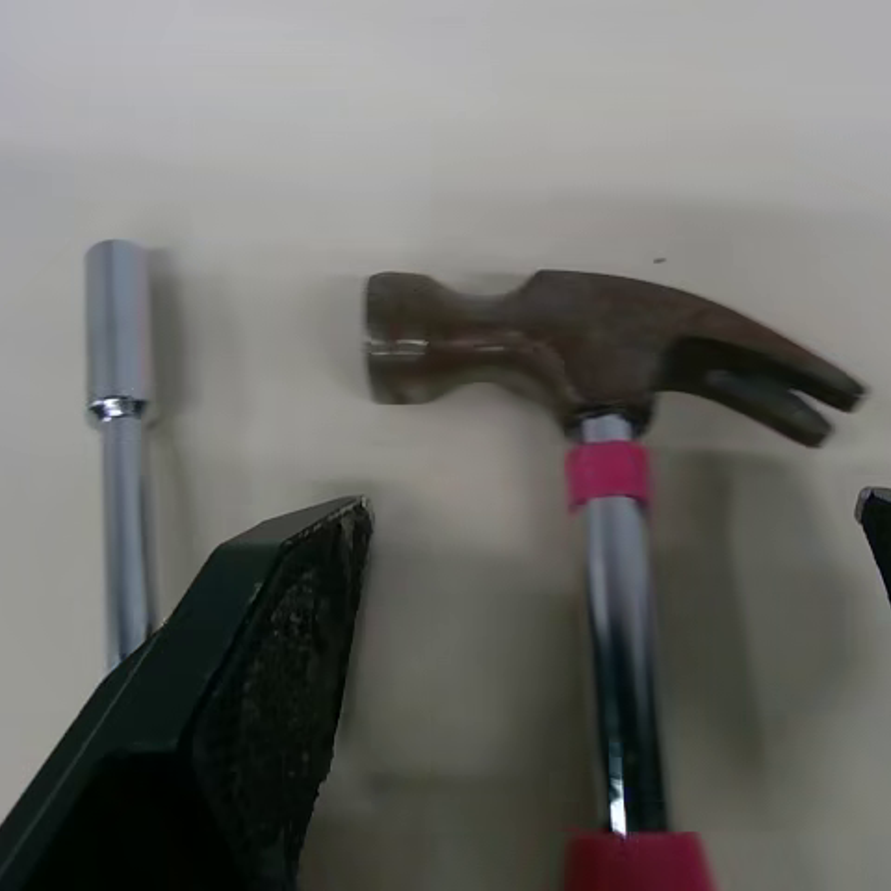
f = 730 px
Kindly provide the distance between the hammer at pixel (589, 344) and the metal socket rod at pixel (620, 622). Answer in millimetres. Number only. 38
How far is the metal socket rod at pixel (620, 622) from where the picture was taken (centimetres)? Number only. 8.8
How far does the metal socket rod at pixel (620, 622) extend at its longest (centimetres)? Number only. 3.9
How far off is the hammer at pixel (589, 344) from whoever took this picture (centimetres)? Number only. 10.2
